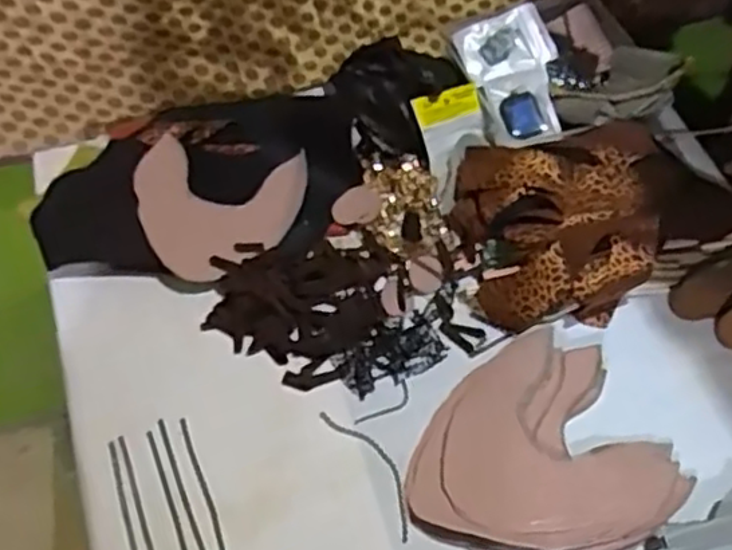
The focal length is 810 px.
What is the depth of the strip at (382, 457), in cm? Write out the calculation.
Edge pixels: (321, 411), (407, 542)
Physical span: about 13.2 cm
Span in the image = sqrt((407 - 321)^2 + (542 - 411)^2) = 157 px
Depth = focal length * physical span / span in the image = 810 * 13.2 / 157 = 68.1 cm
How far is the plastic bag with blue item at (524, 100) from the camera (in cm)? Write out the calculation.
Edge pixels: (511, 72), (530, 145)
Physical span: about 7.8 cm
Span in the image = sqrt((530 - 511)^2 + (145 - 72)^2) = 75 px
Depth = focal length * physical span / span in the image = 810 * 7.8 / 75 = 84.2 cm
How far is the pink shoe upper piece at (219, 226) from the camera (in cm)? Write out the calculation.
Edge pixels: (132, 183), (307, 183)
Physical span: about 17.2 cm
Span in the image = 307 - 132 = 175 px
Depth = focal length * physical span / span in the image = 810 * 17.2 / 175 = 79.6 cm
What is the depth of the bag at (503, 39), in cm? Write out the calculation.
Edge pixels: (459, 63), (546, 30)
Physical span: about 10.3 cm
Span in the image = sqrt((546 - 459)^2 + (63 - 30)^2) = 93 px
Depth = focal length * physical span / span in the image = 810 * 10.3 / 93 = 89.7 cm
